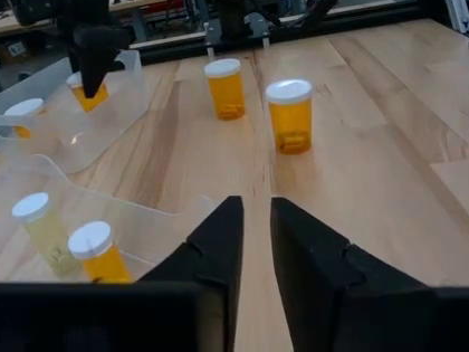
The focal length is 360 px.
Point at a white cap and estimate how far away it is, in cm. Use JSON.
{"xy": [289, 91], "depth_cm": 35.3}
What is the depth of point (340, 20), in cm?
69.3
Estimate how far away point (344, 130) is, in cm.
40.2
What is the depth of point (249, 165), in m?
0.37
